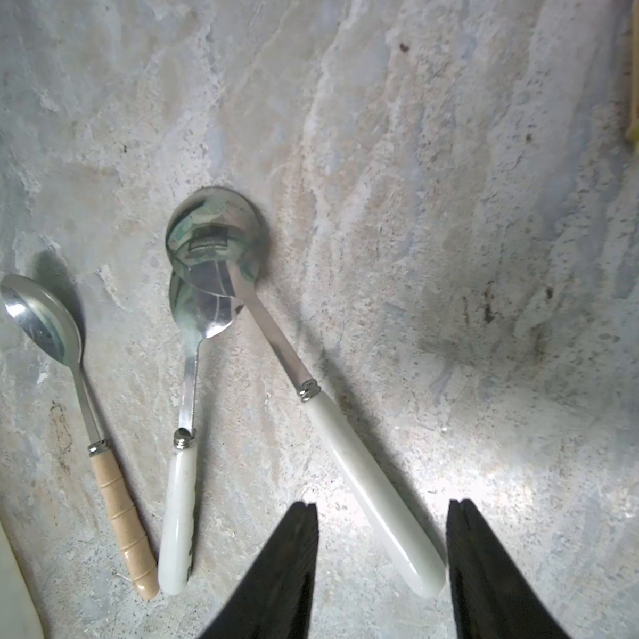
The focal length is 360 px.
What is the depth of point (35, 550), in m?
0.225
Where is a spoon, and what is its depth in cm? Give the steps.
Pixel: (37, 309)
Opposite edges: (23, 277), (156, 566)
Size in pixels = sqrt((156 - 23)**2 + (566 - 277)**2) = 318 px
Physical size ~ 15.2 cm
Depth = focal length * physical size / size in pixels = 360 * 15.2 / 318 = 17.2 cm
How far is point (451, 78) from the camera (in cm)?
11.8
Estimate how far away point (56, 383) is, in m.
0.200
